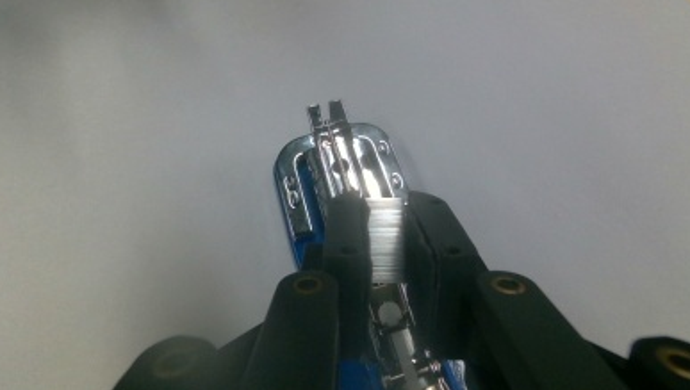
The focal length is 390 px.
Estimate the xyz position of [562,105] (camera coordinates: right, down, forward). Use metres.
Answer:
(0.112, -0.046, 0.198)

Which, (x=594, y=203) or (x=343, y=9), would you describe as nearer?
(x=594, y=203)

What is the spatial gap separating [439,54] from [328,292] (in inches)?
7.30

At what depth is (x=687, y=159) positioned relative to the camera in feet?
0.595

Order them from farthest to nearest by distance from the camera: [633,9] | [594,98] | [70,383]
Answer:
[633,9], [594,98], [70,383]

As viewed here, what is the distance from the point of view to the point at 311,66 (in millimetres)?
216

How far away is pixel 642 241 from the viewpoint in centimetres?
16.6

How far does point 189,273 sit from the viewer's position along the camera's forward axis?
169 mm

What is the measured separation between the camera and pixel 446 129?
0.195 meters

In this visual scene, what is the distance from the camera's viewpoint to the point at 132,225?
0.590 feet

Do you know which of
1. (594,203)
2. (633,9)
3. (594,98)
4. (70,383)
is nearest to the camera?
(70,383)

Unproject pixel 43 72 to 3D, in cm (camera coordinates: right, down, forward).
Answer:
(-17.2, -7.0, 22.2)

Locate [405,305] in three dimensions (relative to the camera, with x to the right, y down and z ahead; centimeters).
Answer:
(1.9, 3.5, 12.3)

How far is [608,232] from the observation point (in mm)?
168

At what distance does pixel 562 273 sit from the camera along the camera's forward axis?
0.162 m

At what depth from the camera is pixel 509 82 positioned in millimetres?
205

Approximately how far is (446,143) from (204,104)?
0.422ft

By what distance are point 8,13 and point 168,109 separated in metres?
0.139

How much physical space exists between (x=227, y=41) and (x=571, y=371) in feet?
0.760

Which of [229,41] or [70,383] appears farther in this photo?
[229,41]

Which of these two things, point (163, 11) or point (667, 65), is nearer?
point (667, 65)

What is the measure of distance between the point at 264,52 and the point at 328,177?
10.6 centimetres

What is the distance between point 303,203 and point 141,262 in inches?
3.08
